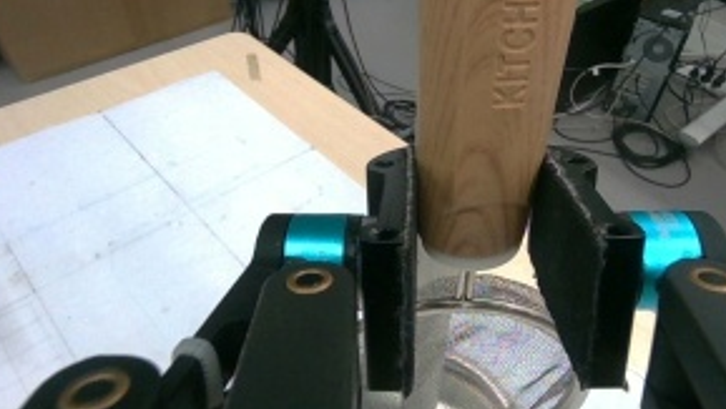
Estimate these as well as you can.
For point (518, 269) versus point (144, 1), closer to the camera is point (518, 269).
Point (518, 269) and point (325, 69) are 1.22 metres apart.
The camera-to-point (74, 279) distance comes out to 0.44 metres.
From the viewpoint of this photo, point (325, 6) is 1.45 metres away.
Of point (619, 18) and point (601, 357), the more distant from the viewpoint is point (619, 18).
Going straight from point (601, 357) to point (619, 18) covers 1.72 metres.
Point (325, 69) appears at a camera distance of 1.54 metres.
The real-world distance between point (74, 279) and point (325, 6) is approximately 1.18 metres.
